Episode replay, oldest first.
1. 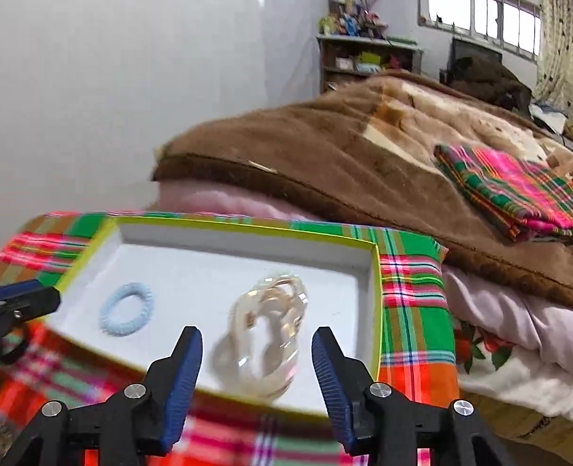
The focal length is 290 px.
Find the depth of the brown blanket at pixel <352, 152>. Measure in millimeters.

486 millimetres

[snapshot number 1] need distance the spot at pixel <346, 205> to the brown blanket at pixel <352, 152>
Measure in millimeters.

156 millimetres

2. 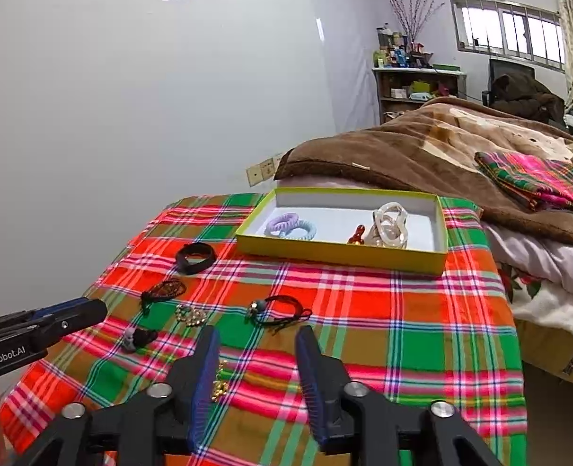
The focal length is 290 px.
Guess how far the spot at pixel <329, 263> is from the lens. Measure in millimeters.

363 millimetres

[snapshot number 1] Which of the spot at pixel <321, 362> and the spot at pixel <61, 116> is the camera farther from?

the spot at pixel <61, 116>

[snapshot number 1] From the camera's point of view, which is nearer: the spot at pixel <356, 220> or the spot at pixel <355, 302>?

the spot at pixel <355, 302>

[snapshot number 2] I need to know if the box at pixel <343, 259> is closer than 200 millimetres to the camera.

no

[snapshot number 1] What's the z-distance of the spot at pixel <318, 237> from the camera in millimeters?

257 millimetres

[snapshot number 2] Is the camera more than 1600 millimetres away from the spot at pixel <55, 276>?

no

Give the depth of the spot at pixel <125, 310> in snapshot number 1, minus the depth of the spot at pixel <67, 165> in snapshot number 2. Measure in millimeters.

-511 millimetres

